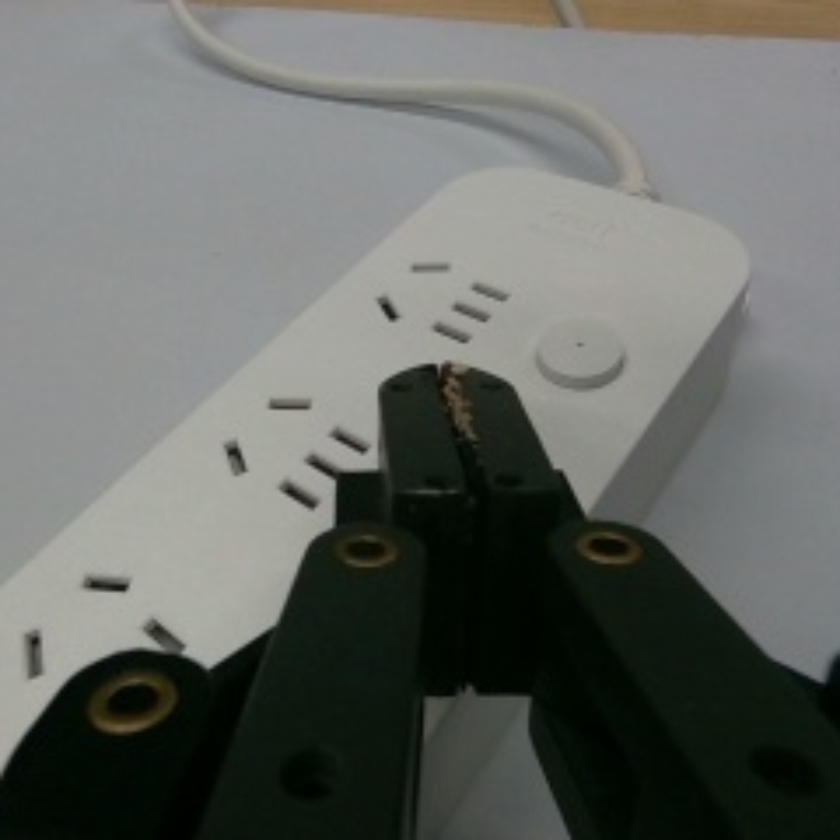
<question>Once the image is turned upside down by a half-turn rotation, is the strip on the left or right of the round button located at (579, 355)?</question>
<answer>right</answer>
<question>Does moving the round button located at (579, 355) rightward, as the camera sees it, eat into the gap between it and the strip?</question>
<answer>no</answer>
